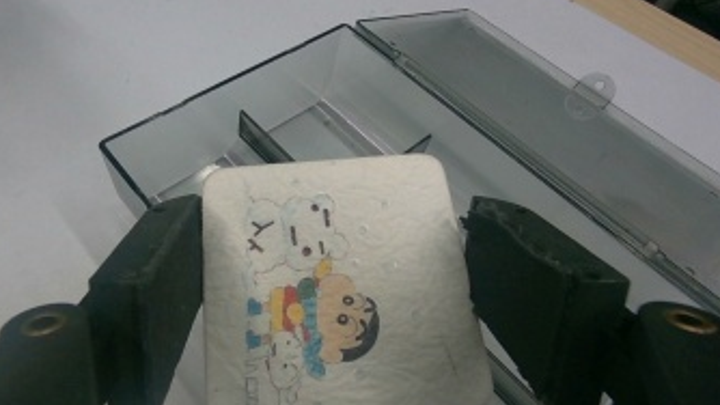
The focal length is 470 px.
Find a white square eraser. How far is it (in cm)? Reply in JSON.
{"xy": [343, 341], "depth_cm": 8.4}
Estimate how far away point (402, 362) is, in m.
0.083
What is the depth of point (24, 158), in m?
0.208
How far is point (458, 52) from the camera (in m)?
0.276
